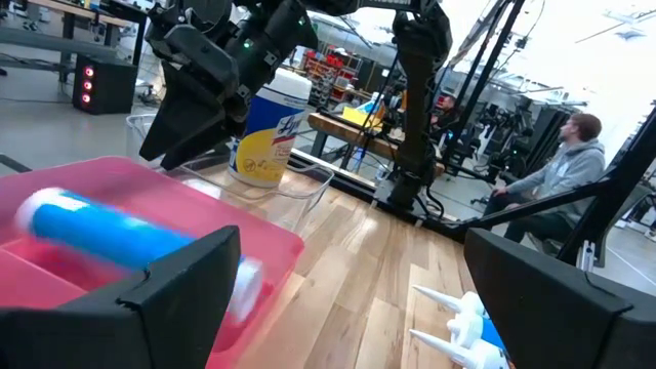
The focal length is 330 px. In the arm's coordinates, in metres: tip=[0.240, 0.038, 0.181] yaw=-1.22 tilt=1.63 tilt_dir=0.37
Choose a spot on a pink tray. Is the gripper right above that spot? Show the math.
Pink tray: pixel (112, 195)
Where the gripper would land: below the picture
Gap right in the picture ≈ -0.230 m
Gap up in the picture ≈ 0.274 m
Picture right, in the arm's axes = (cos(yaw), sin(yaw)) = (cos(-1.22), sin(-1.22)) = (0.344, -0.939)
Picture up, in the arm's axes = (-sin(yaw), cos(yaw)) = (0.939, 0.344)
Move = gap right * picture right + gap up * picture up = -0.230 * (0.344, -0.939) + 0.274 * (0.939, 0.344) = (0.178, 0.310) m
Target = tip + move = (0.240, 0.038) + (0.178, 0.310) = (0.418, 0.348) m
Distance to move = sqrt(0.178^2 + 0.310^2) = 0.357 m
Lined up (within 0.02 m)? 0.357 >= 0.02, so no
